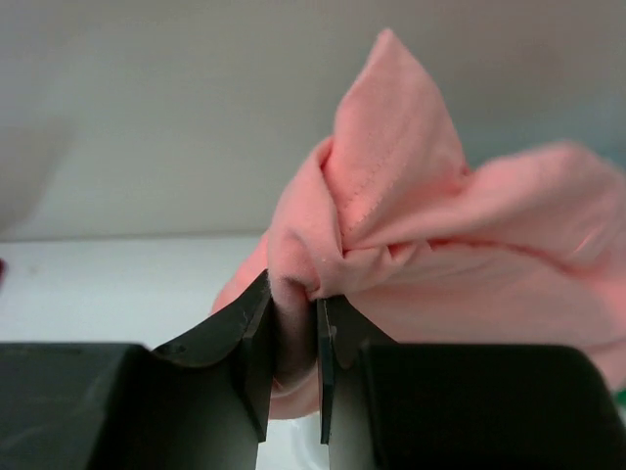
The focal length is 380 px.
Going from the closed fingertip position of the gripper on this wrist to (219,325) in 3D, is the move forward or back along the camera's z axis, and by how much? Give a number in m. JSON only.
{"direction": "back", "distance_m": 0.057}

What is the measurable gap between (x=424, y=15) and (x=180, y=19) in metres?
0.15

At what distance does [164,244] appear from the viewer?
57.6cm

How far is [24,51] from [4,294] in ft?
1.75

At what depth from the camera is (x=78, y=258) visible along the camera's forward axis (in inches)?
24.46

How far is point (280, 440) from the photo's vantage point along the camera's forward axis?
415mm

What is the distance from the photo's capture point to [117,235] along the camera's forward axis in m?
0.58

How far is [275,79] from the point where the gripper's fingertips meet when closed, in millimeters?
190

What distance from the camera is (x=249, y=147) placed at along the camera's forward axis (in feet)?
1.17

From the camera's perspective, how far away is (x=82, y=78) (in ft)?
0.98

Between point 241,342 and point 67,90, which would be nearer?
point 241,342

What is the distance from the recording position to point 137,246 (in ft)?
1.94

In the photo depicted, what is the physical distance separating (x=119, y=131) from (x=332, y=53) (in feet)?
0.72

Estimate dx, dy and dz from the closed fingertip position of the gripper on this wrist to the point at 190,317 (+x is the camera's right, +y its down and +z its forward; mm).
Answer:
(-159, 87, 364)

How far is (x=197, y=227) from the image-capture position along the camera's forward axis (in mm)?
528

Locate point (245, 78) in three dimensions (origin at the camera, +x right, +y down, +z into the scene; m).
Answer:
(-0.051, -0.120, 0.283)

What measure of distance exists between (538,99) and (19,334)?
75.0 centimetres

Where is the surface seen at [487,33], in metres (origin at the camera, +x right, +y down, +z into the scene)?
(0.108, -0.128, 0.235)

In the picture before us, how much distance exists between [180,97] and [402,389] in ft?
1.06

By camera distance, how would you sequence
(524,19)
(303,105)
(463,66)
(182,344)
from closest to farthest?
1. (182,344)
2. (524,19)
3. (463,66)
4. (303,105)

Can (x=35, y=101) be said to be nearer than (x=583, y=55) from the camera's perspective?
No

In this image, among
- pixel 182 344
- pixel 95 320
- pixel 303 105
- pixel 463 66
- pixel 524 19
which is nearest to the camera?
pixel 182 344

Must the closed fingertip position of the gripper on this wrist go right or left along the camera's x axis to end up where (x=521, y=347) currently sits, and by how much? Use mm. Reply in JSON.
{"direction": "right", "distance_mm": 25}

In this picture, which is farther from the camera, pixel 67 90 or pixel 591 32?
pixel 67 90

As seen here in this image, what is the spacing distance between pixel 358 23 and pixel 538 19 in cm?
10.5

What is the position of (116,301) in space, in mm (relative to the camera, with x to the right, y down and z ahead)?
(-291, 89, 563)

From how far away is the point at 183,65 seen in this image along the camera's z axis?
0.908ft
